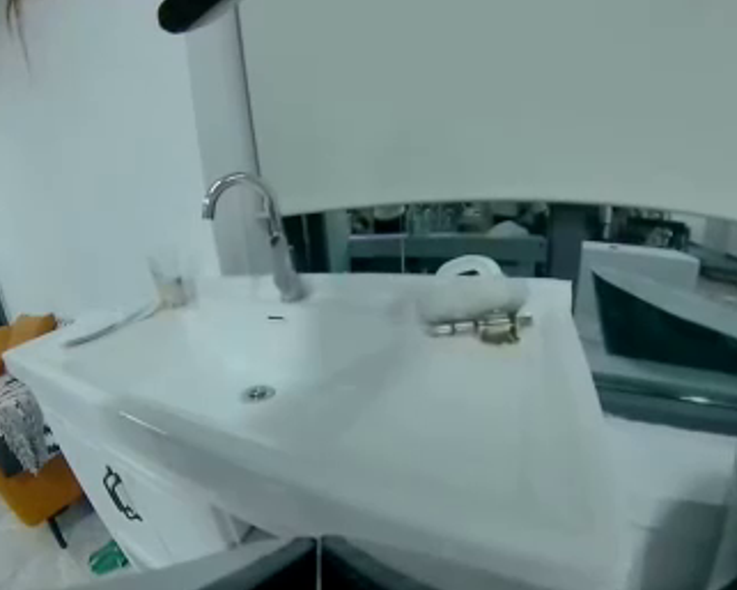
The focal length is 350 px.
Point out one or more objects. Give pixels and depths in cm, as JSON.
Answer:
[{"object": "separate sink table", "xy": [458, 439], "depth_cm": 25.1}, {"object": "faucet", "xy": [288, 276], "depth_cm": 63.6}]

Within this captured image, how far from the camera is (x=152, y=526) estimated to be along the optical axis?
458 millimetres

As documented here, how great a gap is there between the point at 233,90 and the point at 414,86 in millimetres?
476

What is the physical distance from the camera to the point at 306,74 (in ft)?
2.628

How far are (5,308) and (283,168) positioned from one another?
9.589ft

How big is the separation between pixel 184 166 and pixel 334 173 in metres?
0.374

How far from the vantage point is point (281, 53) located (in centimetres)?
80.6

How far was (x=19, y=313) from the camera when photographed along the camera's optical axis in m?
1.777

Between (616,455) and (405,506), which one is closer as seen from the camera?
(405,506)

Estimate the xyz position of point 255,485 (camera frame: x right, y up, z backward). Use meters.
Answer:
(-0.078, -0.133, -0.210)

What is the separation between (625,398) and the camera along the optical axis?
814 millimetres

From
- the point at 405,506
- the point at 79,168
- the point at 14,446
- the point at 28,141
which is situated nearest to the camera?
the point at 405,506

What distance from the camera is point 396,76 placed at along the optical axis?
730 millimetres

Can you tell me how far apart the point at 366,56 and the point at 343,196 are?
329mm

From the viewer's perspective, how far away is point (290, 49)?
2.609 ft

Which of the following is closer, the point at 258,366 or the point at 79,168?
the point at 258,366

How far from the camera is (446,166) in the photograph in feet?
2.448

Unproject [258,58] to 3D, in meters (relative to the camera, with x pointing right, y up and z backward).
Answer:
(-0.271, 0.640, -0.831)
